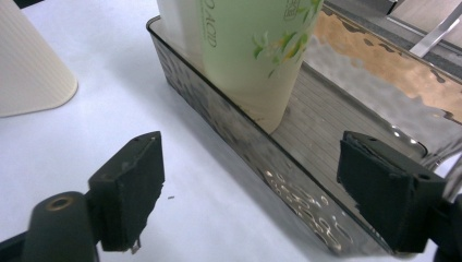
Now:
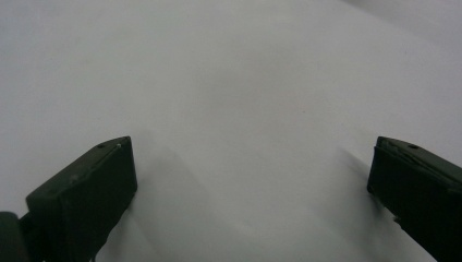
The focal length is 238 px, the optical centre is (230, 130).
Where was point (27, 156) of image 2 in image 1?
out of view
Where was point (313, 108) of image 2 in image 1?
out of view
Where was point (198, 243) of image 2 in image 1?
out of view
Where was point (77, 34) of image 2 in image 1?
out of view
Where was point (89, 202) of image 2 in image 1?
on the gripper
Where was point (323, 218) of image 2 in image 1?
out of view
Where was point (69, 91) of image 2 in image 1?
out of view
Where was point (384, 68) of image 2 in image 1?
out of view
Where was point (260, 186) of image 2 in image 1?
out of view
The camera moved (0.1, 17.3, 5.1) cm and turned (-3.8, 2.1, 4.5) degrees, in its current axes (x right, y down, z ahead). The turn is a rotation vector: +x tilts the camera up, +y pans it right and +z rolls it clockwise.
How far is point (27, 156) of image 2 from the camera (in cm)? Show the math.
In image 1: out of view, so can't triangulate
Depth ≈ 10.1 cm
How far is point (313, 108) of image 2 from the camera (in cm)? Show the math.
In image 1: out of view, so can't triangulate
Depth ≈ 11.1 cm
